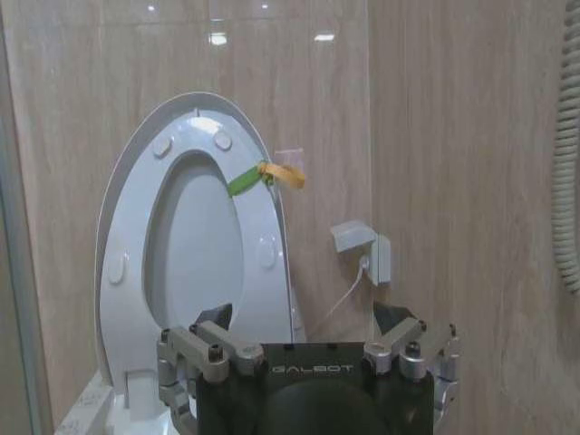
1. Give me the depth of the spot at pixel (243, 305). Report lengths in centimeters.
The camera is 56.4 centimeters from the spot at pixel (243, 305).
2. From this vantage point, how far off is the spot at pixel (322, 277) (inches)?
Looks like 37.7 inches.
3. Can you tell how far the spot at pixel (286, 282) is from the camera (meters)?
About 0.565 meters.
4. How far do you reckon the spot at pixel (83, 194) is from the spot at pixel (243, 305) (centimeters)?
About 64.5 centimeters.
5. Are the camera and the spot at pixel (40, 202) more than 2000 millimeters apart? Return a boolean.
False
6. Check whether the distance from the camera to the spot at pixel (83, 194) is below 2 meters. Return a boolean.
True
